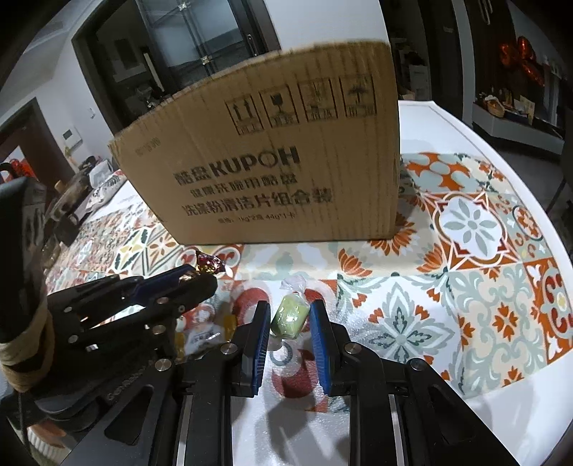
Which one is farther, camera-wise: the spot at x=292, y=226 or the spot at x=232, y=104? spot at x=292, y=226
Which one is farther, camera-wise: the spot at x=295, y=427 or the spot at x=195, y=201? spot at x=195, y=201
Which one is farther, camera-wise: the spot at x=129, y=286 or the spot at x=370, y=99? spot at x=129, y=286
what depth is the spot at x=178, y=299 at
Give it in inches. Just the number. 4.6
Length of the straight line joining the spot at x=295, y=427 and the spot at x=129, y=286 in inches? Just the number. 5.7
